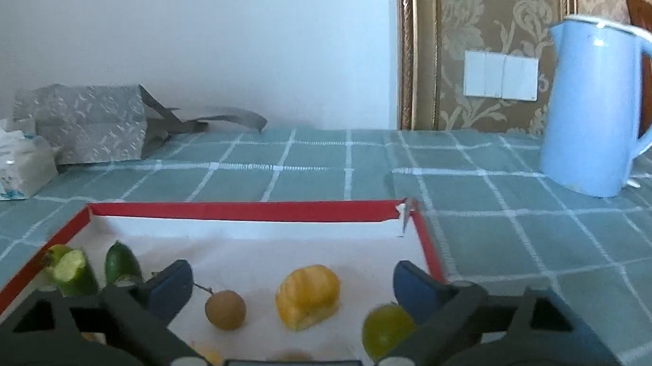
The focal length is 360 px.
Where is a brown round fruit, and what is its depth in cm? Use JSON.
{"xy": [225, 308], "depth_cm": 21.4}
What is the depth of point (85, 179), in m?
0.471
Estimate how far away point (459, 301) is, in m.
0.078
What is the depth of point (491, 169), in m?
0.436
